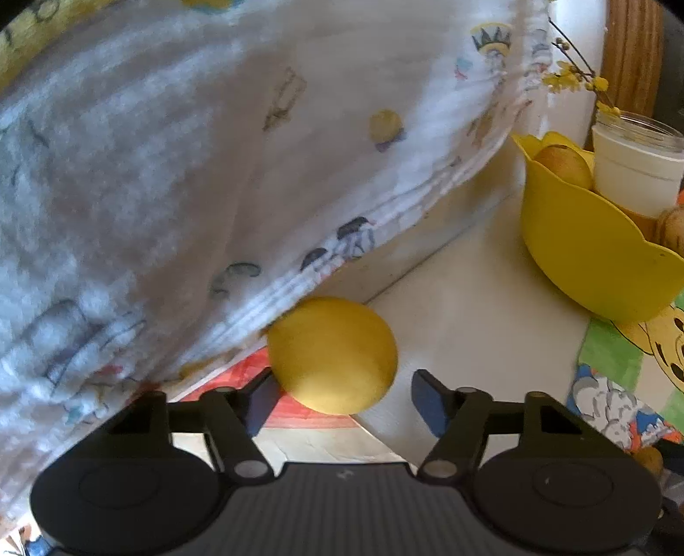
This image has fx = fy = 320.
**Can you tell me which is farther away, the yellow fruit at [332, 354] or the spot at pixel [260, 523]?**
yellow fruit at [332, 354]

**Any idea how far the yellow fruit at [332, 354] is from the spot at pixel [366, 406], in centimeters? Just the number.**
2.8

**Check whether the distance from the camera to the spot at pixel [430, 379] exceeds 20cm. Reply YES or NO.**
NO.

**Not the pixel distance, the real one: how far is the spot at pixel [234, 286] from the spot at pixel [260, 523], in centimeters? Just the number.**
7.3

**What's the length of the vector from the spot at pixel [592, 170] to the spot at pixel [430, 379], in centimeters? Just the number.**
20.9

**How far does the spot at pixel [234, 286] lie from the point of view of this shot, in centimeters? Just the number.**
10.0

**Tell me the distance from the camera to the spot at pixel [592, 170]. [centimeters] Just the number.**
18.1

**Which object, the spot at pixel [366, 406] or the spot at pixel [531, 153], has more distance to the camera?**
spot at pixel [531, 153]

